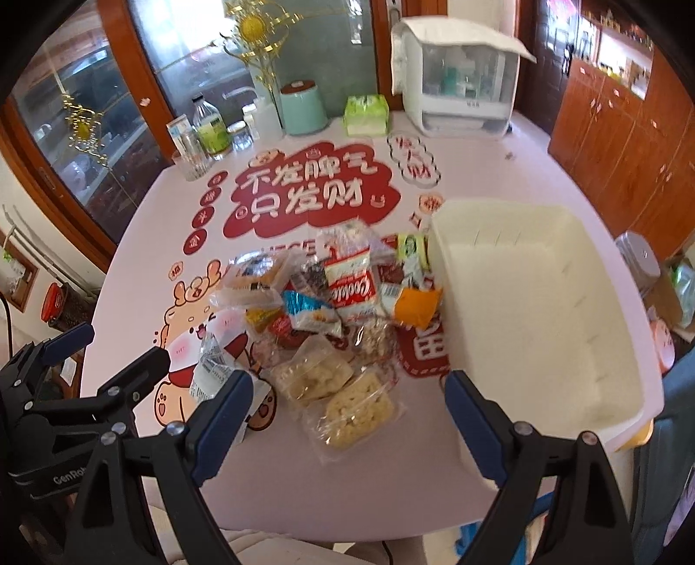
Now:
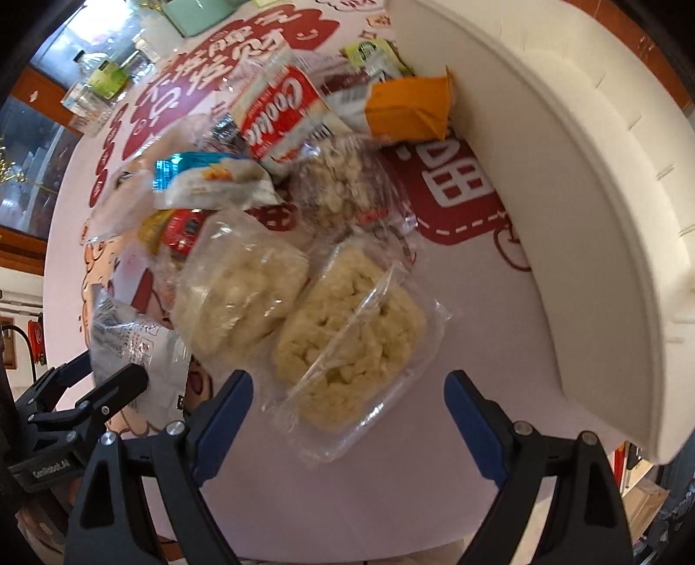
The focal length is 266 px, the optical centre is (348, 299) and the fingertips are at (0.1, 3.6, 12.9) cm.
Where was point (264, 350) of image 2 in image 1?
[320, 404]
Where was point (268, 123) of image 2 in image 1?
[347, 294]
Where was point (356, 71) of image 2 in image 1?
[399, 263]
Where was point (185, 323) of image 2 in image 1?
[284, 382]
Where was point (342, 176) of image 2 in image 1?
[375, 338]
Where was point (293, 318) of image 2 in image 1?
[339, 394]
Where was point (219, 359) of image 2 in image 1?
[294, 402]
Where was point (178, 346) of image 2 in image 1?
[264, 389]
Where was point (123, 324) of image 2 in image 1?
[228, 366]
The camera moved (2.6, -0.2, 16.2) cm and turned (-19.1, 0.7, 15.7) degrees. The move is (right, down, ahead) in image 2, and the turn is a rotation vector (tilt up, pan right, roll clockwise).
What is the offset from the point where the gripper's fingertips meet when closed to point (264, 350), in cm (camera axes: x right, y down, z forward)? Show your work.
Match in image 1: (320, 404)
Lens distortion: too large to triangulate
Estimated depth ≈ 12.0 cm
Right of the camera ≈ -4.0 cm
Down from the camera ≈ 2.4 cm
Offset = (right, down, depth) - fingertips = (-4.0, 2.4, 12.0) - (0.1, 3.6, 12.9) = (-4.1, -1.2, -0.9) cm
Is that point where the fingertips would close? maybe
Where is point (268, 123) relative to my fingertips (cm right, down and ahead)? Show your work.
Match in image 1: (347, 294)
Lens distortion: too large to triangulate
Estimated depth ≈ 12.5 cm
Right of the camera ≈ -4.6 cm
Down from the camera ≈ -10.2 cm
Offset = (right, down, depth) - fingertips = (-4.6, -10.2, 12.5) - (0.1, 3.6, 12.9) = (-4.7, -13.8, -0.4) cm
Is that point where the fingertips would close? no
